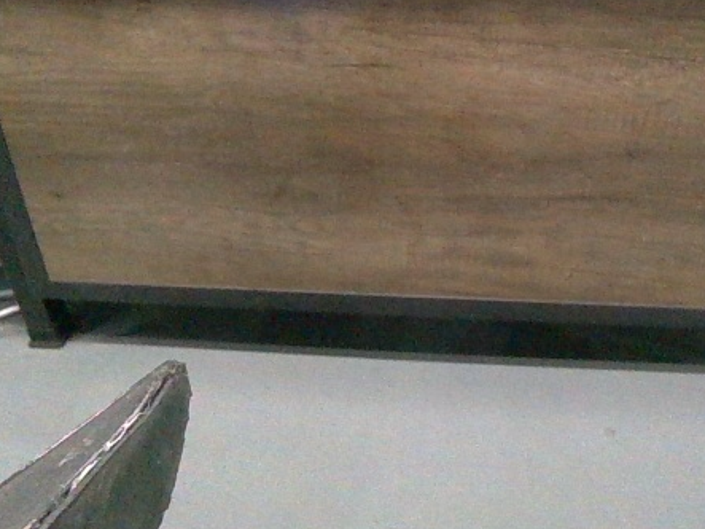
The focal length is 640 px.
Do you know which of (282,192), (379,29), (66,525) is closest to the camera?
(66,525)

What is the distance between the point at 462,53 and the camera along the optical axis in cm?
61.3

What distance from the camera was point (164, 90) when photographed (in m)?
0.682

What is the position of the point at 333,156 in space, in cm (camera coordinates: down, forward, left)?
(-11.8, 69.6, 2.0)

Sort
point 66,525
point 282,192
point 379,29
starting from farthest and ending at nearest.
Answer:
point 282,192, point 379,29, point 66,525

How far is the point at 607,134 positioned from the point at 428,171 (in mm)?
191

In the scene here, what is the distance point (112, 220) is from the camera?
31.03 inches

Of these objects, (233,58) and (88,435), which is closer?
(88,435)

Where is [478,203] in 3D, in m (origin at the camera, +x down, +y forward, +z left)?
(-0.069, 0.703, -0.142)

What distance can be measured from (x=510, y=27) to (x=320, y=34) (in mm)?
186

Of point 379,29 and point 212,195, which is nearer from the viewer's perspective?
point 379,29

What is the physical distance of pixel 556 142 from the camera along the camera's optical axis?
64.9cm

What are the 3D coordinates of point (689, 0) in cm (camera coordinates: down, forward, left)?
(-24.5, 55.4, -31.3)

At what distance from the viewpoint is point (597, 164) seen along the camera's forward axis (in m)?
0.655

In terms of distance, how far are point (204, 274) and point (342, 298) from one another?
17.6 cm

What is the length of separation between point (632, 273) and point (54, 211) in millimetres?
697

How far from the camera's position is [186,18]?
25.06 inches

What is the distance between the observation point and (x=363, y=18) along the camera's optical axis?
2.004ft

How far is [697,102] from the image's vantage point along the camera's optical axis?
602 millimetres

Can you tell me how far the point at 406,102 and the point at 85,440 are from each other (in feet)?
1.986

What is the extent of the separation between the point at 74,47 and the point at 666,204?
653 millimetres

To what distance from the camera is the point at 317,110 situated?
2.195ft
